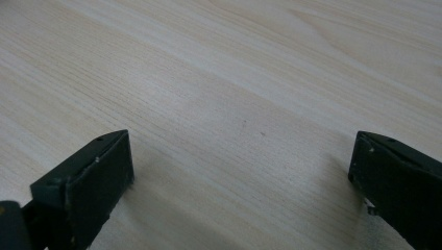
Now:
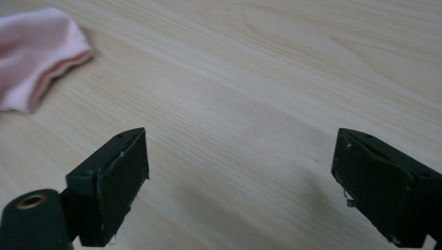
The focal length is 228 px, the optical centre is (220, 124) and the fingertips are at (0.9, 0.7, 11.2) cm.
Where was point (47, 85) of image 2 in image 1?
out of view
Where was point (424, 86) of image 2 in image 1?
[375, 60]
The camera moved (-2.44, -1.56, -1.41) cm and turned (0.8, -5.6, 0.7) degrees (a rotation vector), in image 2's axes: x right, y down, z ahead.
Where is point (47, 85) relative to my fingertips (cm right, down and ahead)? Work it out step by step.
Match in image 1: out of view, so can't triangulate
Depth by eye ≈ 16.3 cm
Right of the camera ≈ -12.5 cm
Down from the camera ≈ -2.9 cm
From the fingertips = (right, down, depth) - fingertips = (-12.5, -2.9, 16.3) - (0.9, 0.7, 11.2) = (-13.4, -3.6, 5.1) cm
Would closing now pinch that exact spot? no
